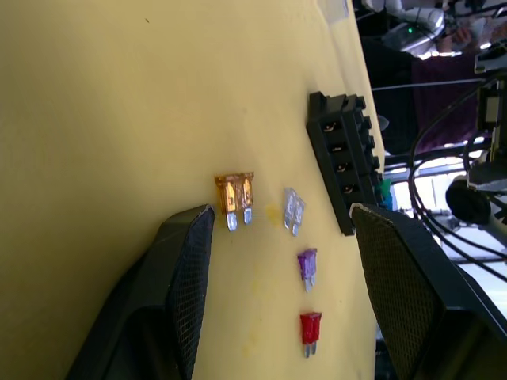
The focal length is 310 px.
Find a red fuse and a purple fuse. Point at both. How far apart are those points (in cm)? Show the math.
Red fuse: pixel (310, 320), depth ~ 14.5 cm
Purple fuse: pixel (306, 259), depth ~ 15.4 cm
Gap across the image ~ 2.7 cm
Depth gap = 15.4 - 14.5 = 0.9 cm
Distance = sqrt(gap across the image**2 + depth gap**2) = sqrt(2.7**2 + 0.9**2) = 2.8 cm
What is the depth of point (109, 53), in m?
0.072
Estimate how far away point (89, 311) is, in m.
0.063
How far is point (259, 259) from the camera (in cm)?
12.0
